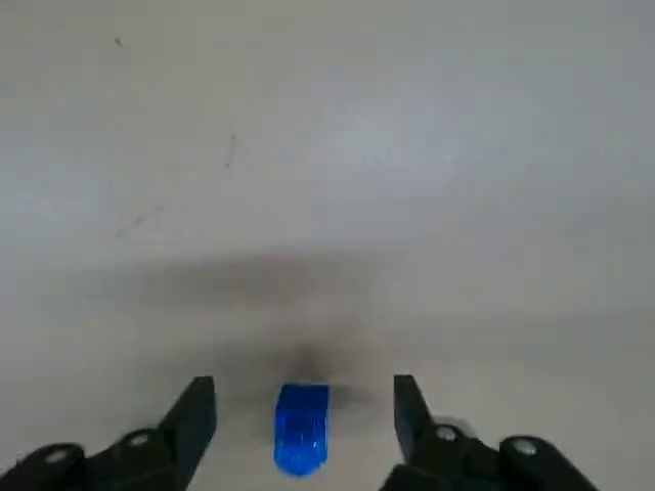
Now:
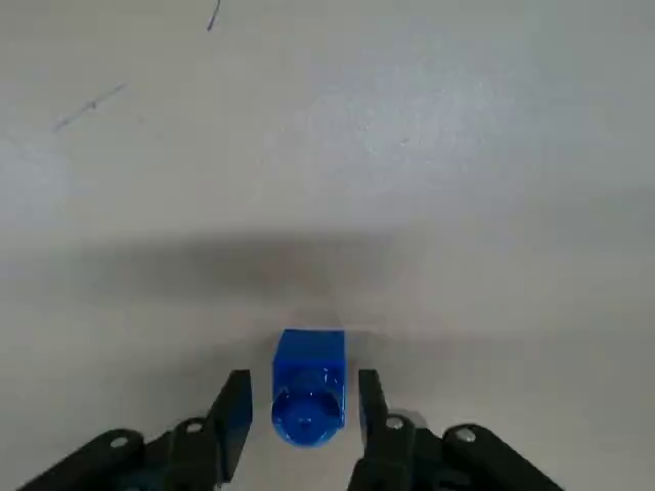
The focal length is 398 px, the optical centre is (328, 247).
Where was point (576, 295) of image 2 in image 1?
[502, 356]
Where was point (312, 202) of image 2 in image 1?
[301, 289]
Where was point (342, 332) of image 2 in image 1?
[328, 386]
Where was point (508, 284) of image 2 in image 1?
[449, 349]
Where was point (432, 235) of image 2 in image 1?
[391, 313]
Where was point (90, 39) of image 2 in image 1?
[137, 173]
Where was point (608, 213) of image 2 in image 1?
[522, 295]
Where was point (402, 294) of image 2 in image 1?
[370, 357]
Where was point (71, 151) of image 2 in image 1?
[120, 253]
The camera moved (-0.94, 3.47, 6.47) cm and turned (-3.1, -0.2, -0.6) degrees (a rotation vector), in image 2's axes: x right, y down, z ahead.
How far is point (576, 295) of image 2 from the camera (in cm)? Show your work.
Match in image 1: (502, 356)
Lens distortion: small
Without the rotation = (502, 356) rotated by (3.1, 0.2, 0.6) degrees = (500, 335)
Shift in x = 500 − 576 = -76 px
Pixels from centre = 500 − 328 = 172 px
Depth = (focal length × move right − pixels from centre × move ahead) ÷ shift = (398 × (-0.94) − 172 × 6.47) ÷ (-76) = (-374.12 − 1112.84) ÷ (-76) = -1486.96 ÷ (-76) = 19.6 cm
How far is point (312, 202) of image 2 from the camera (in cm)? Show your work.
Match in image 1: (301, 289)
Lens distortion: small
Without the rotation = (301, 289) rotated by (3.1, 0.2, 0.6) degrees = (302, 267)
Shift in y = 267 − 202 = 65 px
Pixels from centre = 267 − 247 = 20 px
Depth = (focal length × move down − pixels from centre × move ahead) ÷ shift = (398 × 3.47 − 20 × 6.47) ÷ 65 = (1381.06 − 129.4) ÷ 65 = 1251.66 ÷ 65 = 19.3 cm
